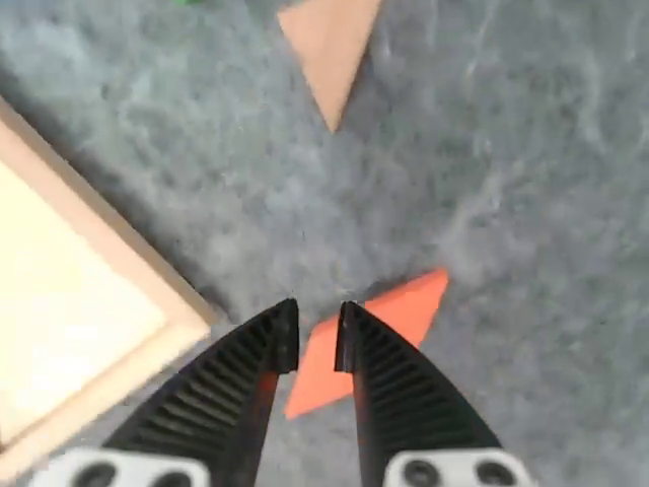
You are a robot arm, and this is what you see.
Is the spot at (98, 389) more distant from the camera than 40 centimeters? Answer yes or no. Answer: No.
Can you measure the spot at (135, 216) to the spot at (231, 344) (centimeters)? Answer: Somewhere around 6.7 centimeters.
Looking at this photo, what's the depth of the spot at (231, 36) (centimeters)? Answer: Maybe 13.1 centimeters.
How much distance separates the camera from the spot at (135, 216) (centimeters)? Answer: Depth: 15.2 centimeters.
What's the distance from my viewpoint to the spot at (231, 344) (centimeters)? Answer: 10.9 centimeters from the camera.
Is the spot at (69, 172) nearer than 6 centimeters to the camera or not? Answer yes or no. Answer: No.
